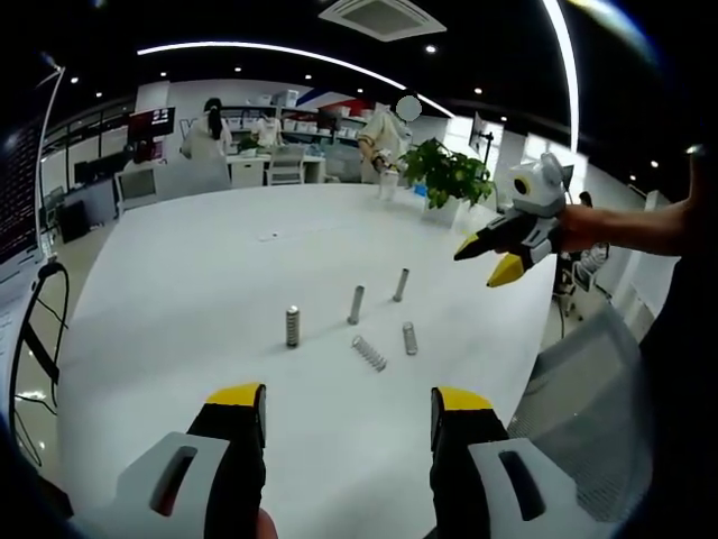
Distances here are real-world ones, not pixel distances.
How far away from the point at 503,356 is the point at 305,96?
6.237 meters

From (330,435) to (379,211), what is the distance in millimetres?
823

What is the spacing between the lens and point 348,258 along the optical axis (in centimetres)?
50.4

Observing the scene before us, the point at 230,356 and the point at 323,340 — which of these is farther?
the point at 323,340

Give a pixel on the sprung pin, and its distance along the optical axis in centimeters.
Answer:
[293,326], 25.8 centimeters

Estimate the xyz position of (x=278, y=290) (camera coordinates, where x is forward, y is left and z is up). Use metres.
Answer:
(0.372, 0.121, -0.016)

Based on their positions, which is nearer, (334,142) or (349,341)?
(349,341)

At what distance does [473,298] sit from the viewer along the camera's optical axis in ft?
1.466

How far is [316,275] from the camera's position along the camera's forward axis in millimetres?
427

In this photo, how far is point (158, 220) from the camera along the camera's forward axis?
0.562 metres

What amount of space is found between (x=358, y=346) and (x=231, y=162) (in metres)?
2.908

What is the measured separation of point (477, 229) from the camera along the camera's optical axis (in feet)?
3.202

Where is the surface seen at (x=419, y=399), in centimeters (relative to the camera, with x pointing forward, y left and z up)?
(24.0, -7.5, -13.5)

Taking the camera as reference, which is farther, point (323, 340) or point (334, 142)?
point (334, 142)

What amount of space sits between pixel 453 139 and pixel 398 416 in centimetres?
649.0

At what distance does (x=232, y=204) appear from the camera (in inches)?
29.20

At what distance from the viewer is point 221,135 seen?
176.8 cm

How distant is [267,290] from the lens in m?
0.367
